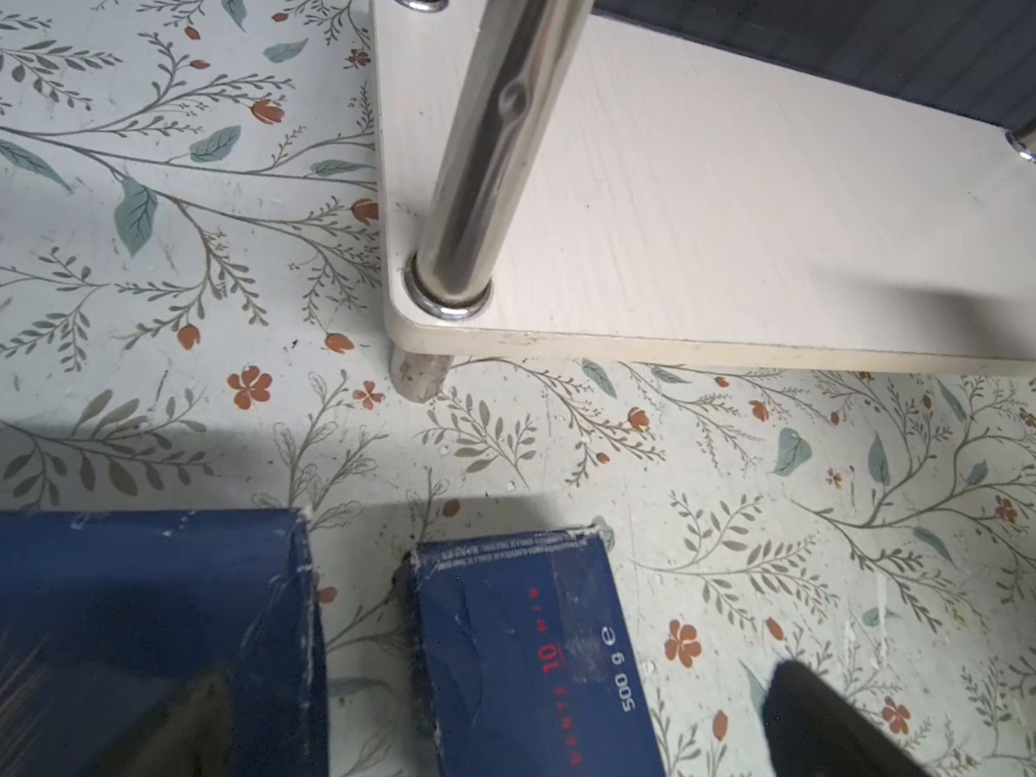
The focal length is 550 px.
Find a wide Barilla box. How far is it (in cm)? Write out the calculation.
Position in the image: (532, 687)
Endpoints: (432, 728), (643, 690)
Apparent size = sqrt((643 - 432)**2 + (728 - 690)**2) = 214 px
Real size ~ 6.7 cm
Depth = focal length * real size / apparent size = 550 * 6.7 / 214 = 17.2 cm
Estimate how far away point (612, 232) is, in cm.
22.4
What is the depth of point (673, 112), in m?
0.282
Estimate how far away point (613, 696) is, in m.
0.170
